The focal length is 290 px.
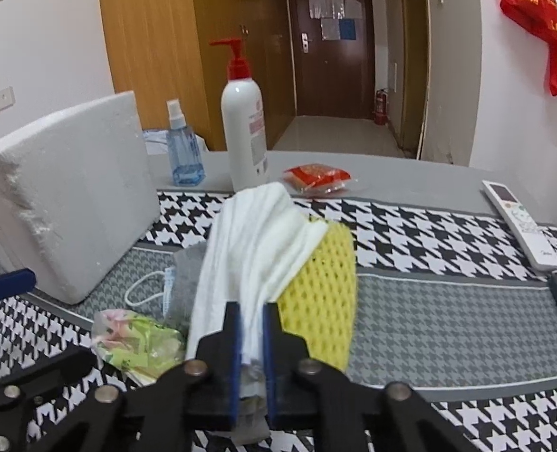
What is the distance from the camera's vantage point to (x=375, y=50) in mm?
3000

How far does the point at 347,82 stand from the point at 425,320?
374.1 cm

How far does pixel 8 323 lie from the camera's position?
193 millimetres

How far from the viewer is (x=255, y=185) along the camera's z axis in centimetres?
36.8

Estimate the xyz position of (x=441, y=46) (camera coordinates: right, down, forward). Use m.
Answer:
(0.971, -1.039, 1.256)

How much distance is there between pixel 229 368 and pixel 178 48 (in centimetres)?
151.0

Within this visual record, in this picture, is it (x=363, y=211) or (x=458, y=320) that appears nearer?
(x=458, y=320)

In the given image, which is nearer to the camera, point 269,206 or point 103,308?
point 269,206

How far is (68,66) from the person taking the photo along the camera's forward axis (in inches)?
39.14

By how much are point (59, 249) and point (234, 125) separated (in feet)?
0.748

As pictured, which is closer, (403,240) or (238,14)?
(403,240)

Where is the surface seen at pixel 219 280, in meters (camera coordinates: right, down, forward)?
(-0.028, 0.027, 0.139)

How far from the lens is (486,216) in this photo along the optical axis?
1.032 ft

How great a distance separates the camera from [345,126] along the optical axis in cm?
327.1

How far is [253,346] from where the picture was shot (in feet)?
0.355

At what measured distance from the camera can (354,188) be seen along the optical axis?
0.378 meters

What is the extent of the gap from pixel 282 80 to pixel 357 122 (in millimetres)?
1082

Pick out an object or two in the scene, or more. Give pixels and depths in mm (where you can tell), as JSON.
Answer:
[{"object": "yellow sponge", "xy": [321, 292], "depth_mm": 136}, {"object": "red packet", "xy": [314, 178], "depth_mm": 358}, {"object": "white pump bottle", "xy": [243, 131], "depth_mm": 324}, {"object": "remote", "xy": [521, 225]}, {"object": "white folded cloth", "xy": [246, 240], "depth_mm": 146}, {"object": "blue spray bottle", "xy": [183, 150], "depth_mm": 389}]
